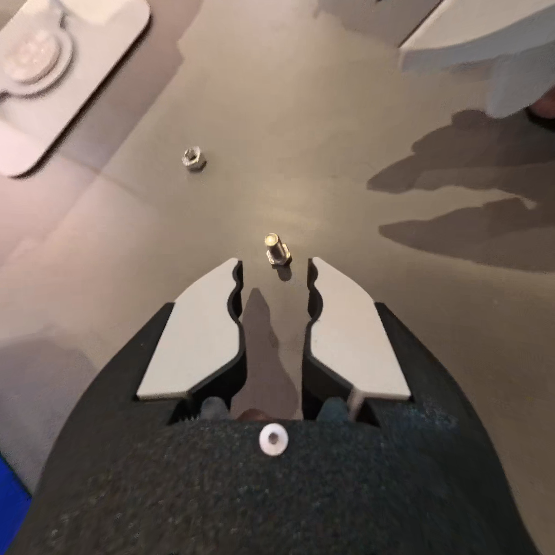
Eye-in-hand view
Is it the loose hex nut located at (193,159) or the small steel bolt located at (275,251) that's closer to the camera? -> The small steel bolt.
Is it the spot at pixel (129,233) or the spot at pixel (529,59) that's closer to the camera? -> The spot at pixel (529,59).
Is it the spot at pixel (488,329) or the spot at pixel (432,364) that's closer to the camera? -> The spot at pixel (432,364).
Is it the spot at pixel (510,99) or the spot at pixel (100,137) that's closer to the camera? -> The spot at pixel (510,99).
